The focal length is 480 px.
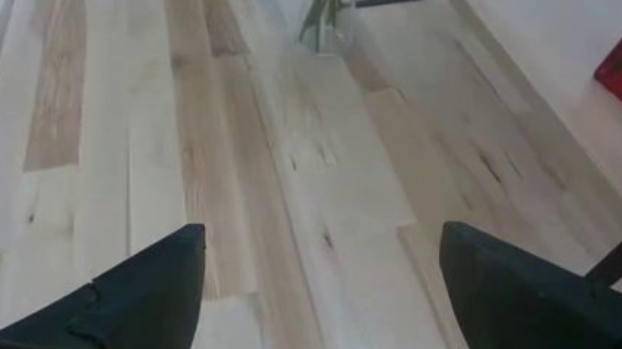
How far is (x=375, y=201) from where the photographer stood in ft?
1.27

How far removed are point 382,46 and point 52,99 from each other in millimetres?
338

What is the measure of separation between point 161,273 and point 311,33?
46.5cm

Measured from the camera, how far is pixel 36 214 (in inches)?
14.30

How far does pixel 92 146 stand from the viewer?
1.337 ft

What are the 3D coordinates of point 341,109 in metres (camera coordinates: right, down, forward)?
(0.027, -0.061, 0.449)

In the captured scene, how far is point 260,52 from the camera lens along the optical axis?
0.50 m

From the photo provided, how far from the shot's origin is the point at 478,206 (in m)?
0.39

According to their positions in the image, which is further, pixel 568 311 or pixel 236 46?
pixel 236 46

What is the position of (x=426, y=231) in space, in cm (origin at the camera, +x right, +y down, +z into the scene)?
(8.7, 4.4, 37.4)

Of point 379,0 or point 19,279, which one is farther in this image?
point 379,0

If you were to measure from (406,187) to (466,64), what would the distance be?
179 millimetres

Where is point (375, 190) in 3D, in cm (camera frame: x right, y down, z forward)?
(5.1, 1.3, 39.4)

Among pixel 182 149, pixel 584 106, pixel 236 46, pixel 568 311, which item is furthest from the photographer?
pixel 236 46

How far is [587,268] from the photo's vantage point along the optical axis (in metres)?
0.36

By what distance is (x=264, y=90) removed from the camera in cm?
46.1

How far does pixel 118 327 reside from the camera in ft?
0.20

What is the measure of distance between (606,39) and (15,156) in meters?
0.45

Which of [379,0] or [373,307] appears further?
[379,0]

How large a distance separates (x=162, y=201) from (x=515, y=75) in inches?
10.49

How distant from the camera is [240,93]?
1.502 feet

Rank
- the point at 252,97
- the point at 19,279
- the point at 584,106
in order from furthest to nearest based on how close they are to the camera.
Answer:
1. the point at 252,97
2. the point at 19,279
3. the point at 584,106

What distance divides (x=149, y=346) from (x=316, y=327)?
10.40 inches
